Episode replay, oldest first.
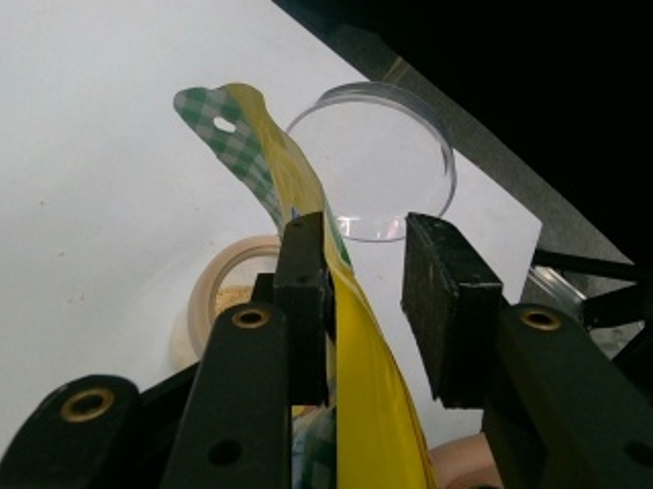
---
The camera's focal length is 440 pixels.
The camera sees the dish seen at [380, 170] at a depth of 19.6 centimetres.
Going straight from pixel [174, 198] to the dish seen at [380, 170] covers 17.2 centimetres.
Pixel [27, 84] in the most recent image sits 29.4 centimetres from the camera.
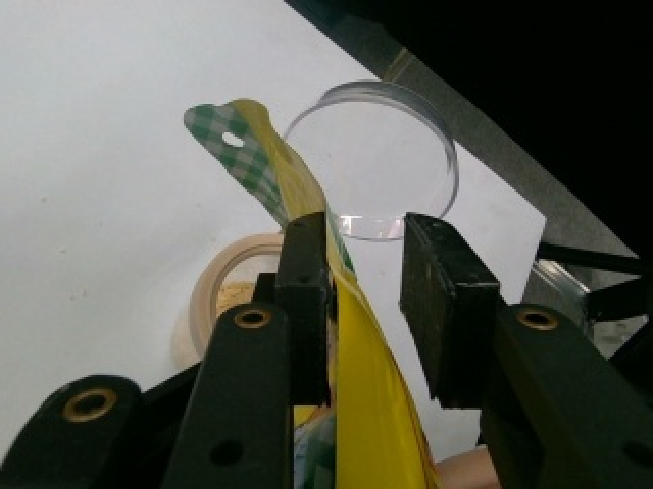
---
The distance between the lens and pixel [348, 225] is 22.1 centimetres.
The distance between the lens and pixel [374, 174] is 20.4 centimetres.
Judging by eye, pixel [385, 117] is 17.3 centimetres from the camera.
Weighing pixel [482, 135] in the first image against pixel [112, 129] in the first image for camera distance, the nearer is pixel [112, 129] in the first image.
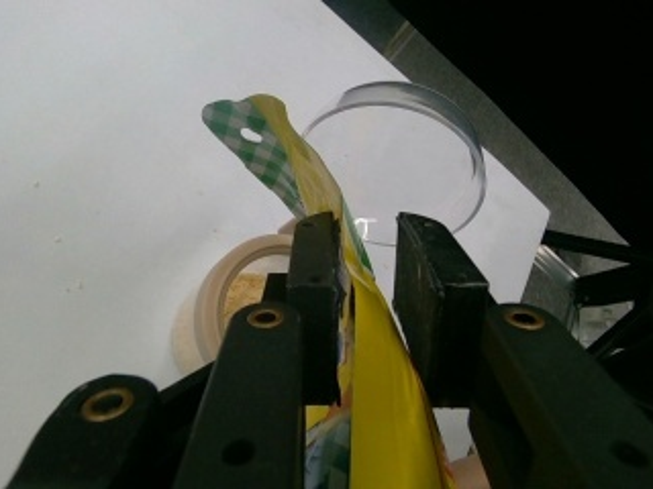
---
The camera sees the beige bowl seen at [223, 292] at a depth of 19.7 centimetres.
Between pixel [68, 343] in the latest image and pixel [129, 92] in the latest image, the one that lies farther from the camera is pixel [129, 92] in the latest image.
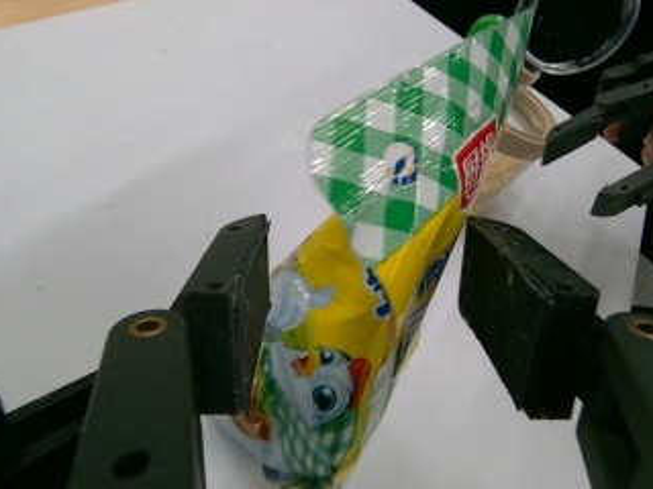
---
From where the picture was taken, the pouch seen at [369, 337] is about 14.4 centimetres away.
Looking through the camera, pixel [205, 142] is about 31.8 centimetres away.
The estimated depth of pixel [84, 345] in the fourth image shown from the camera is 21.5 centimetres.
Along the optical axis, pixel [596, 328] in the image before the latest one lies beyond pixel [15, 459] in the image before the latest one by 118.3 centimetres.
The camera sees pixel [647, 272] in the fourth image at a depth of 149.4 centimetres.
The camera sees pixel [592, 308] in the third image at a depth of 142.7 centimetres.
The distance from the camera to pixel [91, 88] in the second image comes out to 31.0 centimetres.
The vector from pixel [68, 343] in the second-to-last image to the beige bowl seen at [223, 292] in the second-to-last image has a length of 11.2 centimetres.
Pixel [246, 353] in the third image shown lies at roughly 6.5 centimetres from the camera.
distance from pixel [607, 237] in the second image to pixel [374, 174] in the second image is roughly 159.8 centimetres
